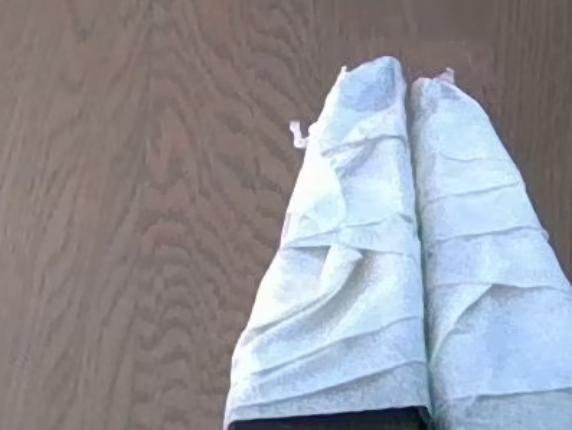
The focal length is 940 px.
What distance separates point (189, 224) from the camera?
70.4 centimetres

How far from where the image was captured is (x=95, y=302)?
0.703 meters

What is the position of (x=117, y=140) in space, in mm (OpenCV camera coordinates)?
(-128, -58, 716)

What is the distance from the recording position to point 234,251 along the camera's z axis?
700 millimetres

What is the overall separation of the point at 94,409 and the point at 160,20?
29.5cm

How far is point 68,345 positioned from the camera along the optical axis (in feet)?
2.300

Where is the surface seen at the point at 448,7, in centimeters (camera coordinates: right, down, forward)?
(12.6, -16.1, 70.9)

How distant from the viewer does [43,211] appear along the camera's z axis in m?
0.714

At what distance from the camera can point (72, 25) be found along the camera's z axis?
2.391ft

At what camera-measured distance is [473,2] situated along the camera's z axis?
70.8 cm

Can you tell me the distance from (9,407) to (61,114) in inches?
8.64

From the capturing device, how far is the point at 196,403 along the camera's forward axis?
2.260 feet

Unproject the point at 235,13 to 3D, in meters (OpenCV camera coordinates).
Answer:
(-0.038, -0.158, 0.721)

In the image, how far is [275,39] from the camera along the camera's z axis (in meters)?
0.716
